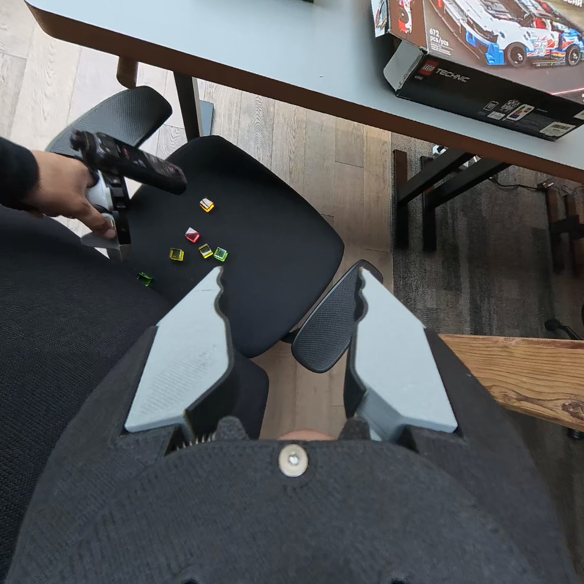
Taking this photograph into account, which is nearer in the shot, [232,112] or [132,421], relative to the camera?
[132,421]

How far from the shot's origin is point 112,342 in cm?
26.4

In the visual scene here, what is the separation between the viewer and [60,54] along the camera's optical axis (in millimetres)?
1008

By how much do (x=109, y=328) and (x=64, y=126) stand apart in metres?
1.216

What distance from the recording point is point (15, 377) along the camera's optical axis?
181 millimetres

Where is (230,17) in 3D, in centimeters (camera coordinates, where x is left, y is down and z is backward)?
(9.0, -39.8, -35.5)

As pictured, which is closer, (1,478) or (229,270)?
(1,478)

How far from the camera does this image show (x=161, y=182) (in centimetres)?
34.2

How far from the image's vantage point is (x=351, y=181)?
1.282 meters

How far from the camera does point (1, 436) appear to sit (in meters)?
0.158

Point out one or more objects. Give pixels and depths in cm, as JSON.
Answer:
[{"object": "printed cardboard box", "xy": [486, 63], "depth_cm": 37.8}, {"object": "table", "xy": [284, 41], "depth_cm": 37.3}, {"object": "armrest", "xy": [325, 328], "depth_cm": 46.1}, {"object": "black chair seat", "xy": [268, 252], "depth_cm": 64.3}, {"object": "red block", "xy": [192, 235], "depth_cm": 60.0}, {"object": "orange block", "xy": [207, 204], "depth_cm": 60.3}]

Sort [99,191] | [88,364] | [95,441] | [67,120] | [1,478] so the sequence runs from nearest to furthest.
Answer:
1. [95,441]
2. [1,478]
3. [88,364]
4. [99,191]
5. [67,120]

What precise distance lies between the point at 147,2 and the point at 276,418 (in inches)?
46.01

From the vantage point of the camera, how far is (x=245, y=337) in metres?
0.613

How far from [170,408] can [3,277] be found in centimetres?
29.6

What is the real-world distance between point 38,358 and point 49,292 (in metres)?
0.089

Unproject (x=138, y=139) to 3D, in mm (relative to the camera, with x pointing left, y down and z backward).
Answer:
(280, -279, -447)

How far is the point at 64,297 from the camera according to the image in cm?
26.3
